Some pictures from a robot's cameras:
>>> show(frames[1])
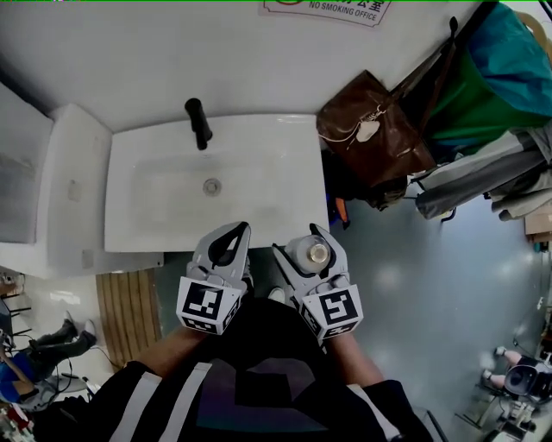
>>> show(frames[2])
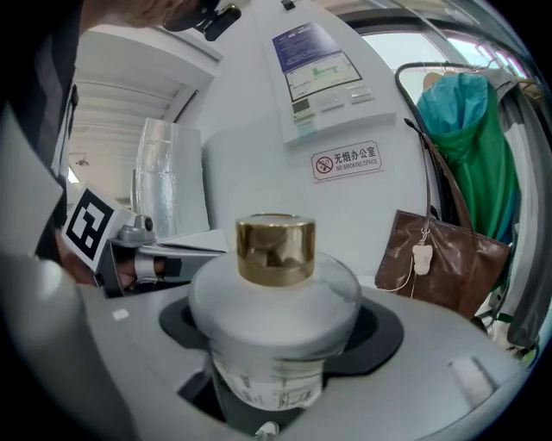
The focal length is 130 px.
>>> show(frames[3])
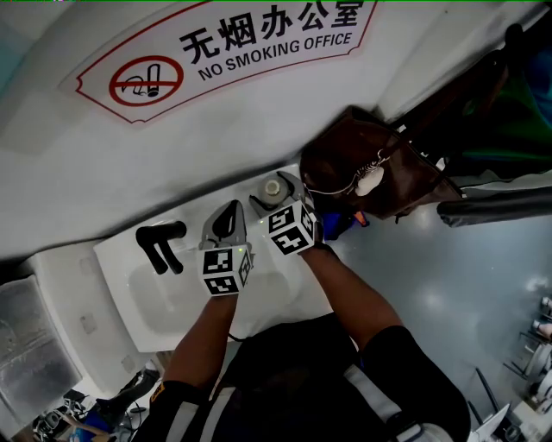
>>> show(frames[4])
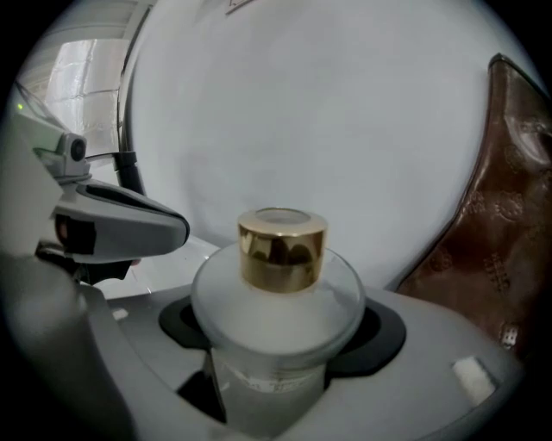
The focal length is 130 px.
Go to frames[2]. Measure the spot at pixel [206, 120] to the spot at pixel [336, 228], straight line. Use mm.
1120
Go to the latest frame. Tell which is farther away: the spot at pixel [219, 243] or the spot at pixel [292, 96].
spot at pixel [219, 243]
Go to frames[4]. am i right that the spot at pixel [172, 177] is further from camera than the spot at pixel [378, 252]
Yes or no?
yes
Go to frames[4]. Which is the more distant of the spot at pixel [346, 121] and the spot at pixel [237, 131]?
spot at pixel [237, 131]
